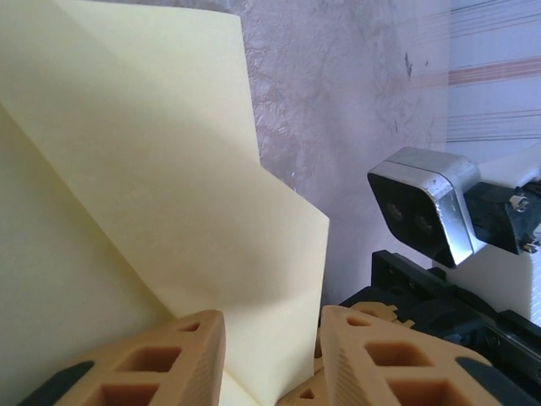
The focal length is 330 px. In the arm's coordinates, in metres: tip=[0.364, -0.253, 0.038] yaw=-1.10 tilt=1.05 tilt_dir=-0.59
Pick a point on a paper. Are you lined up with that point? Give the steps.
Paper: at (207, 227)
Where the gripper would land if lowered vertically: (216, 307)
Gap right in the image ≈ -0.005 m
Gap up in the image ≈ 0.025 m
Image right, in the arm's axes = (cos(yaw), sin(yaw)) = (cos(-1.10), sin(-1.10)) = (0.454, -0.891)
Image up, in the arm's axes = (-sin(yaw), cos(yaw)) = (0.891, 0.454)
Move = gap right × image right + gap up × image up = -0.005 × (0.454, -0.891) + 0.025 × (0.891, 0.454) = (0.020, 0.016) m
New position = tip + move = (0.364, -0.253) + (0.020, 0.016) = (0.384, -0.237) m
Length of the move = √(0.020² + 0.016²) = 0.026 m
Lined up (within 0.02 m)? 0.026 ≥ 0.02, so no
